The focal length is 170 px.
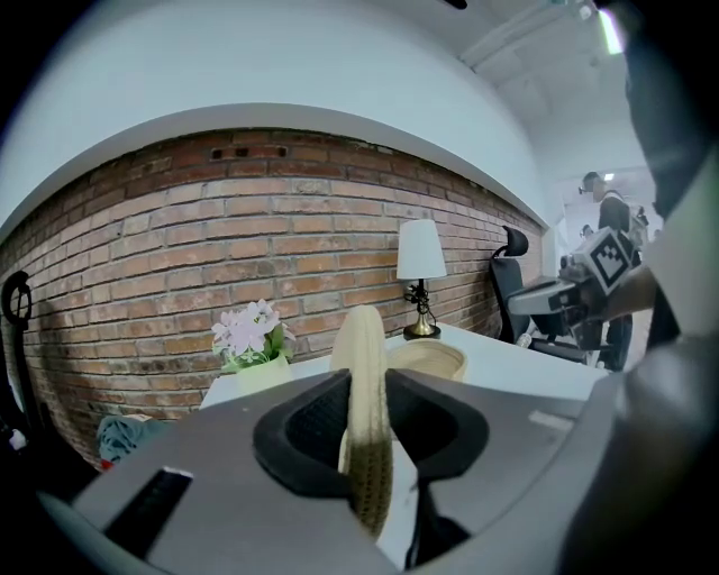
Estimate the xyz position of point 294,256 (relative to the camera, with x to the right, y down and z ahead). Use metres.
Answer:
(-0.187, -0.088, 0.459)

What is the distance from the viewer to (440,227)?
69.1 centimetres

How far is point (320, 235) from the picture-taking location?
0.48 meters

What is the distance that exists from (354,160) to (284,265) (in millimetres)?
426

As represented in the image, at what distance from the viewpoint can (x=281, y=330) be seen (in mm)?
355

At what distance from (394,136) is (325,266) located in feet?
1.61

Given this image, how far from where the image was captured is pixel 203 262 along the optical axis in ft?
1.17

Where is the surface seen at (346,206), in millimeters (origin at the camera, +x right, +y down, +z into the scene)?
(-46, -260, 509)

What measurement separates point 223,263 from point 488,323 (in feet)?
4.49

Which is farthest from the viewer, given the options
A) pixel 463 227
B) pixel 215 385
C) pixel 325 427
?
pixel 463 227

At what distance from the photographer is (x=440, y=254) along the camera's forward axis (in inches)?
19.25

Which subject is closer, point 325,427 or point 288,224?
point 325,427

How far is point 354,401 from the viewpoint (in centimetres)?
9.6

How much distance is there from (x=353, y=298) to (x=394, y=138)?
559mm

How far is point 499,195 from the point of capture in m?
0.87

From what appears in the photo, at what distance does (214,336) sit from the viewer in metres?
0.38

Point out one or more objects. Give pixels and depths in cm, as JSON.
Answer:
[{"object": "box", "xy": [429, 359], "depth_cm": 35.4}, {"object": "lid", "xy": [366, 347], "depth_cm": 10.7}]

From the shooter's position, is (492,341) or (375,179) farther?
(375,179)
